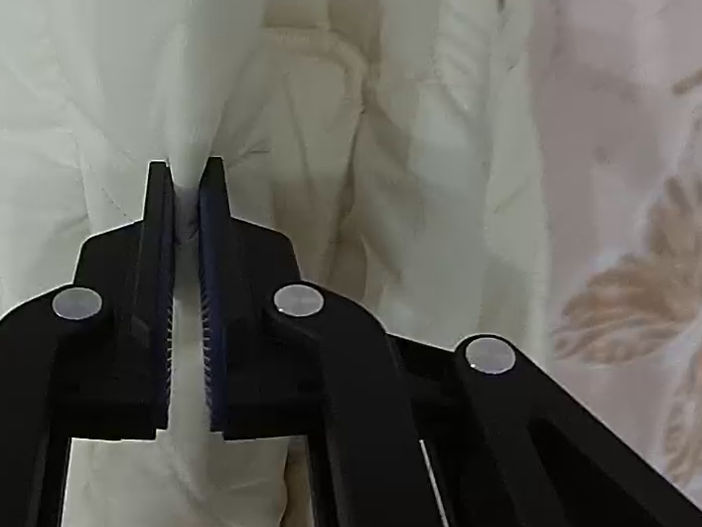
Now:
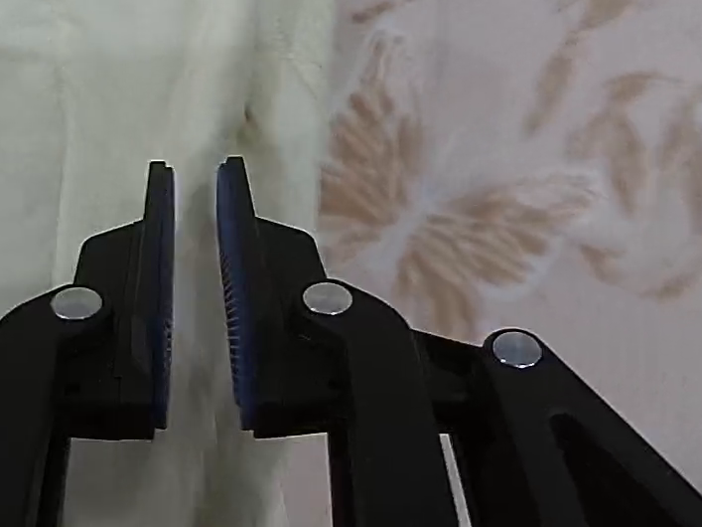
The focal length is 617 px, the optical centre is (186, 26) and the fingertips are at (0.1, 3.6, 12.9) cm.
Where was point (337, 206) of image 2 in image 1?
[646, 302]
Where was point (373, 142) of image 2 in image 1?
[685, 233]
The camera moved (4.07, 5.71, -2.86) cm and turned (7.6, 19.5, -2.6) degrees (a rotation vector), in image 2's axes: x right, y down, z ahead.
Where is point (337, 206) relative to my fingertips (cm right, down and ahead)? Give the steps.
Same point in image 1: (646, 302)
Lens distortion: too large to triangulate
Estimated depth ≈ 20.3 cm
Right of the camera ≈ 5.2 cm
Down from the camera ≈ 6.2 cm
From the fingertips = (right, down, depth) − fingertips = (5.2, 6.2, 20.3) − (0.1, 3.6, 12.9) = (5.1, 2.6, 7.4) cm
Between the fingers? no
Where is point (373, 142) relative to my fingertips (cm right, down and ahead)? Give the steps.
Same point in image 1: (685, 233)
Lens distortion: too large to triangulate
Estimated depth ≈ 21.1 cm
Right of the camera ≈ 6.7 cm
Down from the camera ≈ 4.1 cm
From the fingertips = (right, down, depth) − fingertips = (6.7, 4.1, 21.1) − (0.1, 3.6, 12.9) = (6.6, 0.5, 8.2) cm
Between the fingers? no
